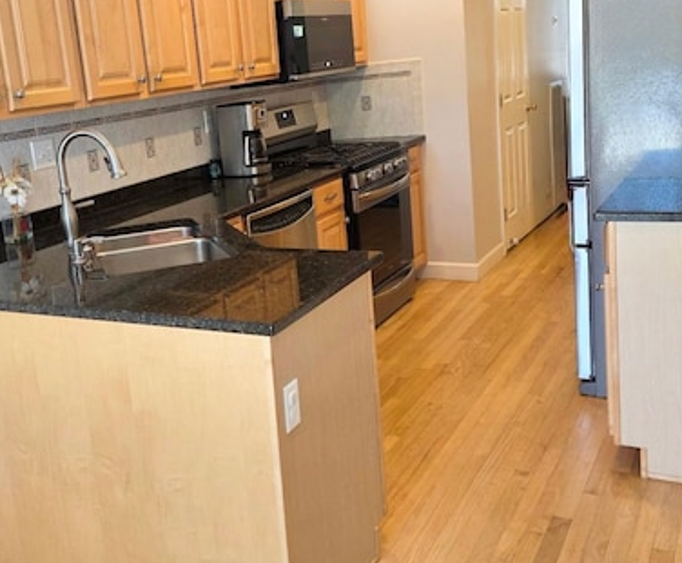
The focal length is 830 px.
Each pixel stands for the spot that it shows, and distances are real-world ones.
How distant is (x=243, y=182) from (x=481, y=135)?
73.8 inches

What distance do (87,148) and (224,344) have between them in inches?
71.1

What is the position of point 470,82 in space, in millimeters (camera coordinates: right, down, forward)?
(772, -1189, 4968)

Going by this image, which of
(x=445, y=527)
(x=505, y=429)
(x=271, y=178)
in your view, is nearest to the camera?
(x=445, y=527)

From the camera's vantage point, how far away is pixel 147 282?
2.28 meters

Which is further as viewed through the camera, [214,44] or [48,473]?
[214,44]

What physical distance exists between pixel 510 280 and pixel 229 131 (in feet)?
6.76

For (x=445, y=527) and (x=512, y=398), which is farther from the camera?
(x=512, y=398)

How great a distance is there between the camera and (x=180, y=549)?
2.15 meters

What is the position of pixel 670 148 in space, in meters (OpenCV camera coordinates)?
(1.22, -0.50, 3.15)

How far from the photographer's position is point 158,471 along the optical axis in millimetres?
2126

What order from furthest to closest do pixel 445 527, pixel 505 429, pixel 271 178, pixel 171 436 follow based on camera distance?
pixel 271 178 → pixel 505 429 → pixel 445 527 → pixel 171 436

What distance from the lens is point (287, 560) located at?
2015 millimetres

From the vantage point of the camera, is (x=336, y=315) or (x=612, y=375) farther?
(x=612, y=375)

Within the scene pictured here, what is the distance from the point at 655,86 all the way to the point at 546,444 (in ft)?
4.53

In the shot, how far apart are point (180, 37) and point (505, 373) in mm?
2036

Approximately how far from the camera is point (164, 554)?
7.17 feet

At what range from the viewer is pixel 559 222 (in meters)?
6.79

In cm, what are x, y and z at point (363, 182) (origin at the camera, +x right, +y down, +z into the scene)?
(12, -52, 435)

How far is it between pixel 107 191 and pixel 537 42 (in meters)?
4.15

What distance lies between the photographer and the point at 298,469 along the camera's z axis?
6.72 feet

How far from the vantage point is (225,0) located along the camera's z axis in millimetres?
3656

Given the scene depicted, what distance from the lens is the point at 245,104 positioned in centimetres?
408
